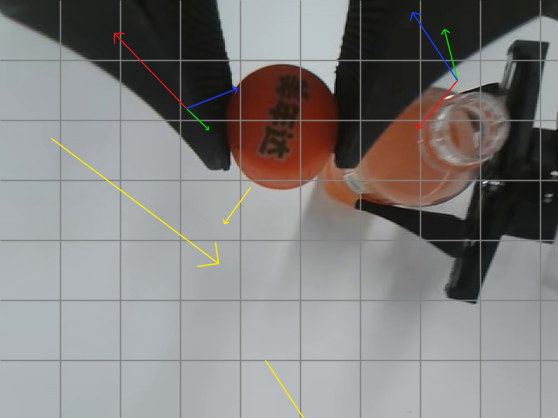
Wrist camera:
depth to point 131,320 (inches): 15.5
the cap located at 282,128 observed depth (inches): 4.0
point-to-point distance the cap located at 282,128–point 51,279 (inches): 14.3
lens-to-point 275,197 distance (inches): 15.6
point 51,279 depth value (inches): 15.4
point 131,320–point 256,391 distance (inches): 5.3
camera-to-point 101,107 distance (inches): 15.3
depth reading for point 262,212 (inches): 15.6
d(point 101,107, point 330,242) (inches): 9.5
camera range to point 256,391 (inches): 15.8
